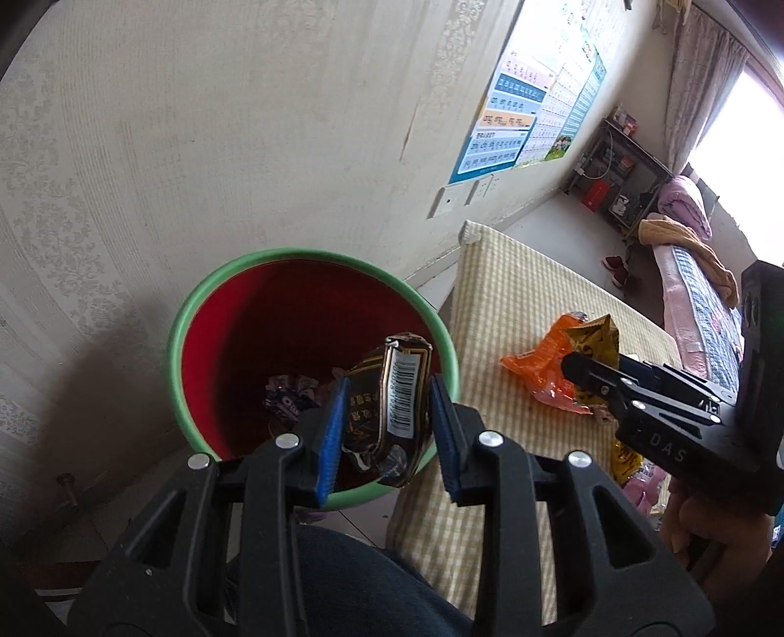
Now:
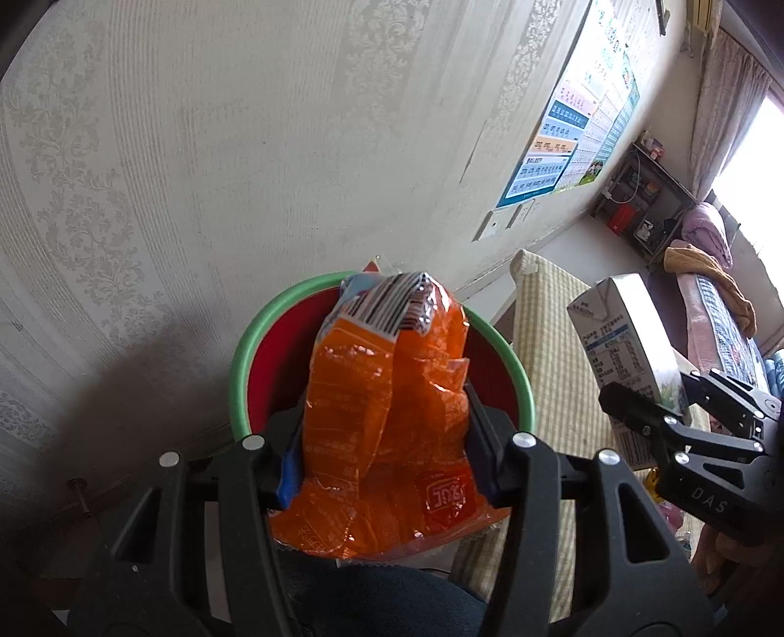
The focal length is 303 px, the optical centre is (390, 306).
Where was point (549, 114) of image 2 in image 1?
[496, 88]
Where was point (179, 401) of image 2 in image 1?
[148, 388]
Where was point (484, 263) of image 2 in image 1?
[446, 241]
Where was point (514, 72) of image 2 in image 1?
[446, 47]
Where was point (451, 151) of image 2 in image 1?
[384, 130]
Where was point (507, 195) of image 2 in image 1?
[460, 170]
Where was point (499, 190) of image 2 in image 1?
[448, 166]
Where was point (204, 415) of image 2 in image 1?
hidden
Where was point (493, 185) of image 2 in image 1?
[441, 162]
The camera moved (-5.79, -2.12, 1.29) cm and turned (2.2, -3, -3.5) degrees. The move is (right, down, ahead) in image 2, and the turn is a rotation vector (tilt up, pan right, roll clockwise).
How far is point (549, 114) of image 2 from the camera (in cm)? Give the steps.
Same point in image 1: (496, 88)
Lens distortion: too large to triangulate
Estimated depth ≈ 45.4 cm
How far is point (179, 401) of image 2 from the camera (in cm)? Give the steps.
Same point in image 1: (148, 388)
Lens distortion: too large to triangulate
Estimated depth ≈ 35.2 cm
